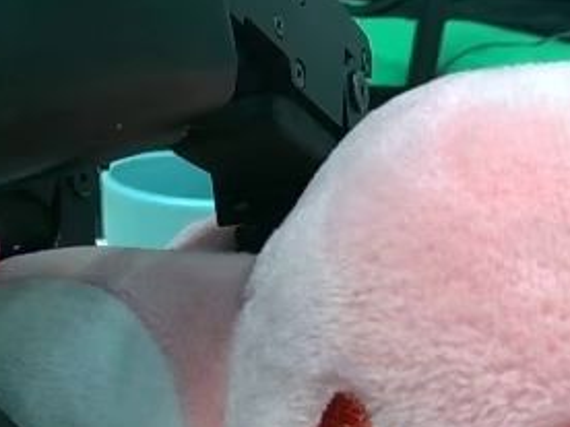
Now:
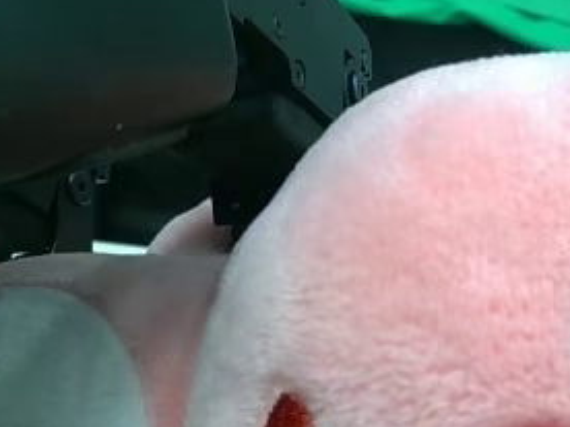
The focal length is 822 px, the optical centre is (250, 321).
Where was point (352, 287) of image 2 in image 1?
moved
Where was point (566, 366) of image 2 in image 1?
moved
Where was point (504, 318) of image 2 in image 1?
moved
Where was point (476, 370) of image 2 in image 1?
moved
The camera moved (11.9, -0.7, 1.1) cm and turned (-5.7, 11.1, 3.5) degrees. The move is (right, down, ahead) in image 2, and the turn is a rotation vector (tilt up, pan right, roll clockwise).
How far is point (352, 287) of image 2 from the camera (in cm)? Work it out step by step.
In image 1: it moved, so can't triangulate
Depth ≈ 7.0 cm
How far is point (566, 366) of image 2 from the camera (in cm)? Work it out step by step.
In image 1: it moved, so can't triangulate
Depth ≈ 6.2 cm
